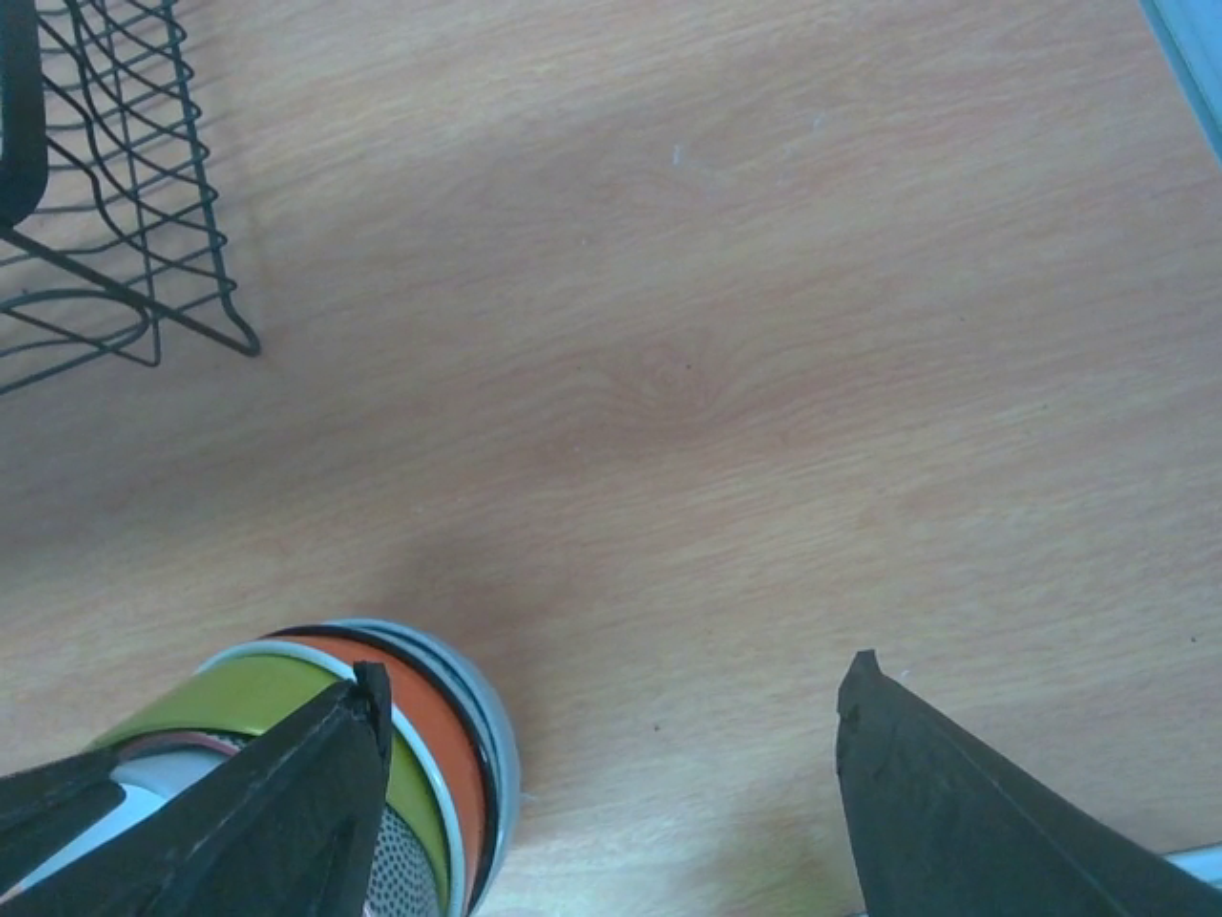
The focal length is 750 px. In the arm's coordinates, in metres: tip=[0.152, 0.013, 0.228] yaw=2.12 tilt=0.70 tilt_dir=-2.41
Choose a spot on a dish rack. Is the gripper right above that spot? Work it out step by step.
Dish rack: at (111, 243)
Spot straight below the gripper: (697, 661)
Offset right in the image ≈ -0.304 m
Offset up in the image ≈ 0.214 m
Image right, in the arm's axes = (cos(yaw), sin(yaw)) = (cos(2.12), sin(2.12)) = (-0.522, 0.853)
Image up, in the arm's axes = (-sin(yaw), cos(yaw)) = (-0.853, -0.522)
Move = offset right × image right + offset up × image up = -0.304 × (-0.522, 0.853) + 0.214 × (-0.853, -0.522) = (-0.024, -0.371) m
New position = tip + move = (0.152, 0.013) + (-0.024, -0.371) = (0.128, -0.358) m
Length of the move = √((-0.024)² + (-0.371)²) = 0.372 m
Lined up (within 0.02 m)? 0.372 ≥ 0.02, so no
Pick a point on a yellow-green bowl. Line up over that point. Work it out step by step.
Yellow-green bowl: at (243, 696)
Spot straight below the gripper: (697, 661)
Offset right in the image ≈ -0.112 m
Offset up in the image ≈ -0.005 m
Image right, in the arm's axes = (cos(yaw), sin(yaw)) = (cos(2.12), sin(2.12)) = (-0.522, 0.853)
Image up, in the arm's axes = (-sin(yaw), cos(yaw)) = (-0.853, -0.522)
Move = offset right × image right + offset up × image up = -0.112 × (-0.522, 0.853) + (-0.005) × (-0.853, -0.522) = (0.063, -0.093) m
New position = tip + move = (0.152, 0.013) + (0.063, -0.093) = (0.215, -0.080) m
Length of the move = √(0.063² + (-0.093)²) = 0.112 m
Lined up already (within 0.02 m)? 0.112 ≥ 0.02, so no
